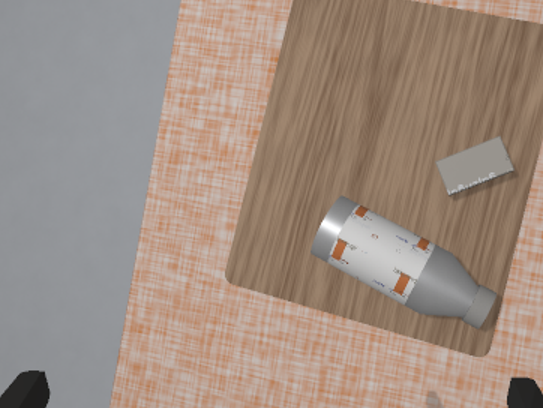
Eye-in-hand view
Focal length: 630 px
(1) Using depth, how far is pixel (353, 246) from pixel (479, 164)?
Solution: Approximately 0.113m.
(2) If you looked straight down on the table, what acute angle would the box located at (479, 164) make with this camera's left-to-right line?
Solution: Approximately 21 degrees.
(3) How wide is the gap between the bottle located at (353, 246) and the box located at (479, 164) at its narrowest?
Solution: Approximately 0.037m.
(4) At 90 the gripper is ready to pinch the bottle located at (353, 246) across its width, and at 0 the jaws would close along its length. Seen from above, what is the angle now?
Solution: Approximately 27 degrees.
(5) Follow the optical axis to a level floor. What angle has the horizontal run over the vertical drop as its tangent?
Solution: Approximately 17 degrees.
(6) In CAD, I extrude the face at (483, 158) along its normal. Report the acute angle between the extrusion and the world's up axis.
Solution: Approximately 0 degrees.
